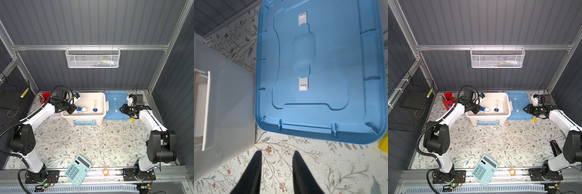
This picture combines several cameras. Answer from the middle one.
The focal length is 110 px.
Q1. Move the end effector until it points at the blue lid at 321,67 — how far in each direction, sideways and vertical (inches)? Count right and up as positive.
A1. (3.5, 1.4)

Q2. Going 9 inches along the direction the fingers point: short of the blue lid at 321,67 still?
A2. no

